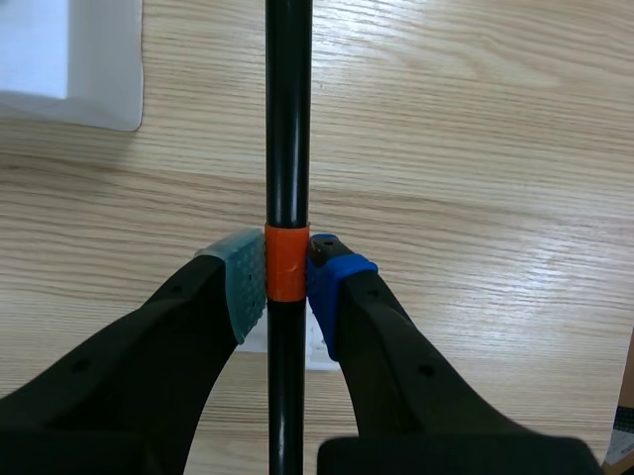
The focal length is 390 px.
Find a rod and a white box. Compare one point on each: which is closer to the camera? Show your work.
Rod: at (288, 119), depth ≈ 10.6 cm
White box: at (69, 59), depth ≈ 14.4 cm
Compare the depths: 10.6 < 14.4
Closer to the camera: rod
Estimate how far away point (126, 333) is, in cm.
6.9
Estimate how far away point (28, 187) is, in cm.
22.1
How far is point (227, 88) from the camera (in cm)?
22.6
